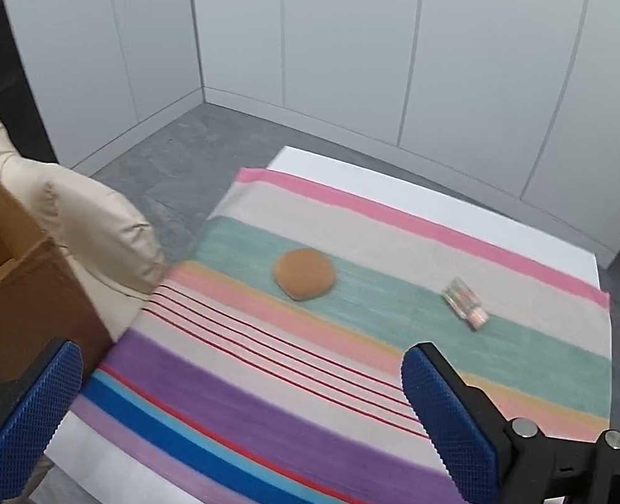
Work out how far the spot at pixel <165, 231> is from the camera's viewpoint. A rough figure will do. 109 cm
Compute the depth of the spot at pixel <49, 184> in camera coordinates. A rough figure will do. 41 cm
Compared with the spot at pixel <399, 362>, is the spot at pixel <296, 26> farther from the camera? Yes
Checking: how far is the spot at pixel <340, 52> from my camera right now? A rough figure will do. 115 cm
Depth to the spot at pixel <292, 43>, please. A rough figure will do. 121 cm
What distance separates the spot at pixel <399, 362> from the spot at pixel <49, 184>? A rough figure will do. 47 cm
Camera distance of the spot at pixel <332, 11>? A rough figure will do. 105 cm
